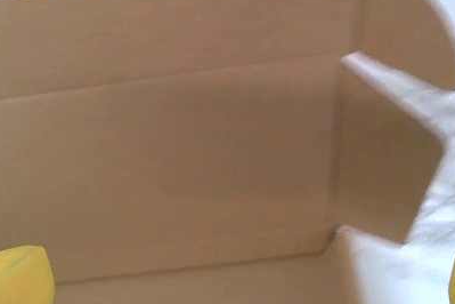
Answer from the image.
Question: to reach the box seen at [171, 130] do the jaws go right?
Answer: No.

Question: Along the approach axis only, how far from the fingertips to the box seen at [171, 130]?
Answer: Roughly 10.9 cm ahead of the tips.

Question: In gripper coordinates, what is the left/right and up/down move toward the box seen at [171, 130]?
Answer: Go 3.7 cm to the left and 2.7 cm down.

